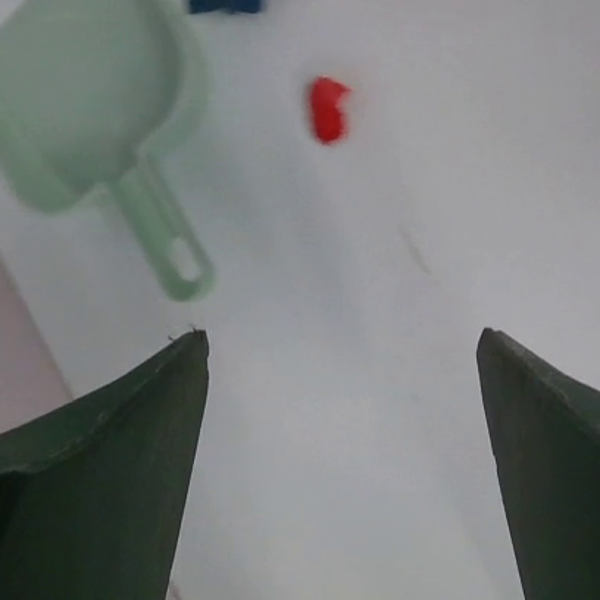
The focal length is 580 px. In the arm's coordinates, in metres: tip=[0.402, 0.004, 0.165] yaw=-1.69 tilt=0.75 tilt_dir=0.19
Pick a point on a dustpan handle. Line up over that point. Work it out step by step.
Dustpan handle: at (161, 227)
Going straight down, the gripper lands at: (426, 244)
Gap right in the picture ≈ -0.151 m
Gap up in the picture ≈ 0.005 m
Picture right, in the arm's axes = (cos(yaw), sin(yaw)) = (cos(-1.69), sin(-1.69)) = (-0.119, -0.993)
Picture up, in the arm's axes = (-sin(yaw), cos(yaw)) = (0.993, -0.119)
Move = gap right · picture right + gap up · picture up = -0.151 · (-0.119, -0.993) + 0.005 · (0.993, -0.119) = (0.023, 0.149) m
Target = tip + move = (0.402, 0.004) + (0.023, 0.149) = (0.425, 0.153) m
Length of the move = √(0.023² + 0.149²) = 0.151 m
Lined up before moving (within 0.02 m)? 0.151 ≥ 0.02, so no
